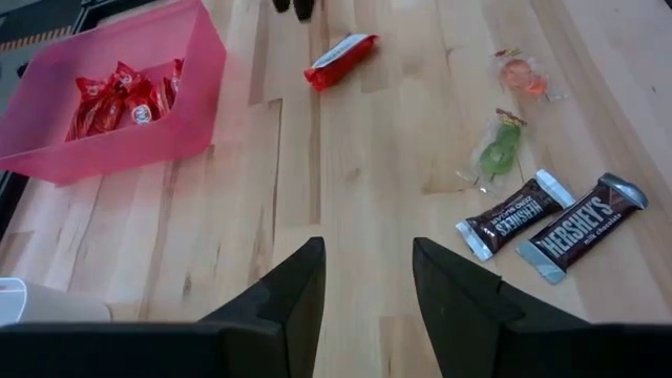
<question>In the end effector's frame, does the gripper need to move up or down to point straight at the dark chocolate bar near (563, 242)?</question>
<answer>To aim directly at the dark chocolate bar near (563, 242), the end effector must shift, in its own frame, down.</answer>
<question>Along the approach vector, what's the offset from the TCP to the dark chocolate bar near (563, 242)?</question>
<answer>The dark chocolate bar near (563, 242) is 10.8 cm ahead.</answer>
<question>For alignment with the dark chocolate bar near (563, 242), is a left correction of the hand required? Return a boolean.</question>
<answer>False</answer>
